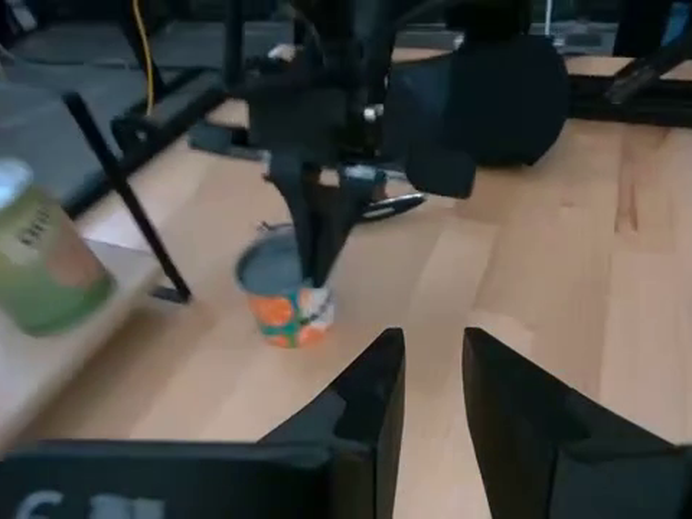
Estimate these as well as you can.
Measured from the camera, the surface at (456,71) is 50.4 centimetres away.
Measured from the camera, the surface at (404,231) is 42.4 centimetres away.
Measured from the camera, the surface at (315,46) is 27.5 centimetres away.
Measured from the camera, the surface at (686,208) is 38.2 centimetres away.
